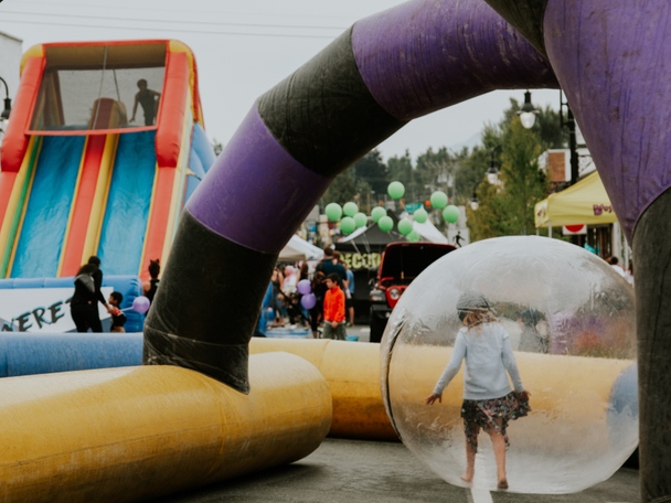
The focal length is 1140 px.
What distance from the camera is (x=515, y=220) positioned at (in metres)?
52.2

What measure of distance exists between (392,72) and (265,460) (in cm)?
303

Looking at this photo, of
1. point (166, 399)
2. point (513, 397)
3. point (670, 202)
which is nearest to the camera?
point (670, 202)

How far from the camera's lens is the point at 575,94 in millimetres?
3012

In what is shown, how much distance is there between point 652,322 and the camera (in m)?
2.77

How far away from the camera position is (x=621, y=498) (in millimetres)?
8178

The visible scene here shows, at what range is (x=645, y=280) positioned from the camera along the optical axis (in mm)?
2796

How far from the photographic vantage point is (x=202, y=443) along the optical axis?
7.46 m

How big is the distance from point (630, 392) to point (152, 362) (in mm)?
3697

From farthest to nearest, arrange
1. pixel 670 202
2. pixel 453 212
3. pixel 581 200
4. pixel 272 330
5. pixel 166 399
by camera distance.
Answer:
pixel 453 212 → pixel 272 330 → pixel 581 200 → pixel 166 399 → pixel 670 202

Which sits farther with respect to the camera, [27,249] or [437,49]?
[27,249]

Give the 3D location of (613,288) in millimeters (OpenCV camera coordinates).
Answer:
(1513, 204, 6341)

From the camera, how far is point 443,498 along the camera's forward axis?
7842 millimetres

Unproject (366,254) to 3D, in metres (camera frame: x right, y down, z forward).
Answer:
(0.96, 0.09, 35.16)

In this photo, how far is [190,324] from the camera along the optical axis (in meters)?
8.18

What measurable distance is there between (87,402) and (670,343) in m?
4.62

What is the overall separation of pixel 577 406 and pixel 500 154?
58719mm

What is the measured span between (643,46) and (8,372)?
7577mm

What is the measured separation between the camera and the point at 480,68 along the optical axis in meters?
6.97

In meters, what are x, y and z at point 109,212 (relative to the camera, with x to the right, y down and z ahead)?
(-4.01, -0.70, 20.07)

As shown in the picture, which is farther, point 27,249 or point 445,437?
point 27,249

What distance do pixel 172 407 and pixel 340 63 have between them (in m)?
2.51

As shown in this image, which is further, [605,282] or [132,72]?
[132,72]
